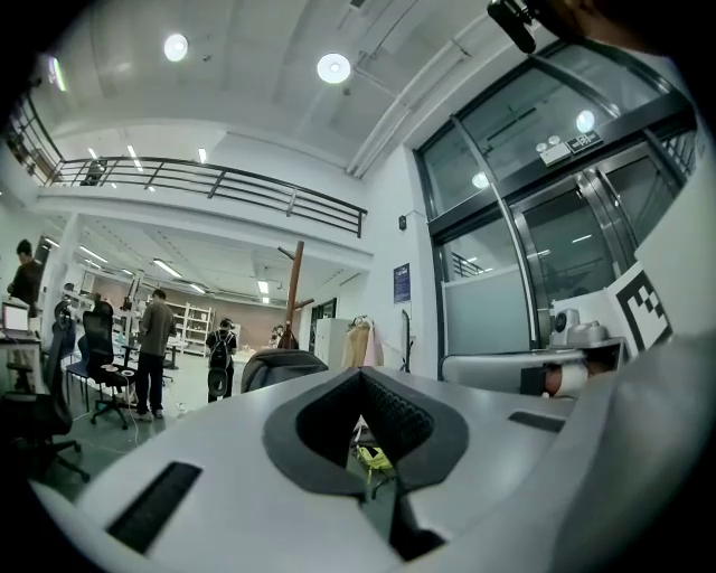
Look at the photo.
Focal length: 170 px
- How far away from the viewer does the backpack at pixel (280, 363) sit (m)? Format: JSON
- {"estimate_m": 0.53}
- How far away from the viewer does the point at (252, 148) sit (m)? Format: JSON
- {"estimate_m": 2.50}
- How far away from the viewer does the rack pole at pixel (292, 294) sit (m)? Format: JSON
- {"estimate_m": 0.69}
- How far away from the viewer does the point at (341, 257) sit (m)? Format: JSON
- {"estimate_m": 2.61}
